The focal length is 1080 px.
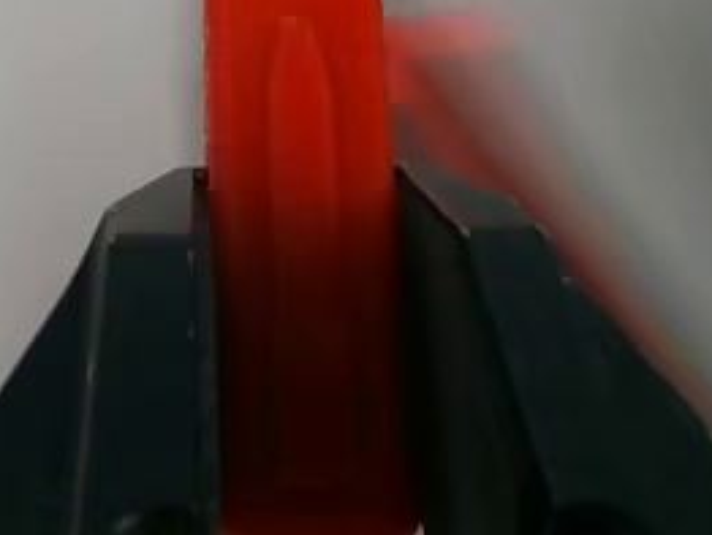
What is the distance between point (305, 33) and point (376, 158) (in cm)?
1.2

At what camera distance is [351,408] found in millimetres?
82

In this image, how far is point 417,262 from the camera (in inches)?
3.30

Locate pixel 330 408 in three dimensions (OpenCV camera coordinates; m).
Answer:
(-0.002, 0.010, 0.082)

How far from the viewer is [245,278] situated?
3.26 inches

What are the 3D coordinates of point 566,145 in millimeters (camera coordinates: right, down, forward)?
(32, -19, 171)

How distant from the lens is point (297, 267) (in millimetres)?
83

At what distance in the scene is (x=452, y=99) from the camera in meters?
0.161

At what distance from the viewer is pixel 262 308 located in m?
0.082

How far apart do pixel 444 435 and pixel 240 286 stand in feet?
0.061

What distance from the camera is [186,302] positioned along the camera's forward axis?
71 mm

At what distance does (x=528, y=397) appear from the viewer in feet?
0.214

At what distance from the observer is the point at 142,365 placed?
6.6 centimetres

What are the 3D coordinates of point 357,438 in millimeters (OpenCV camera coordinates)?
(0, 13, 82)

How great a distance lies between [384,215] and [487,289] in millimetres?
16
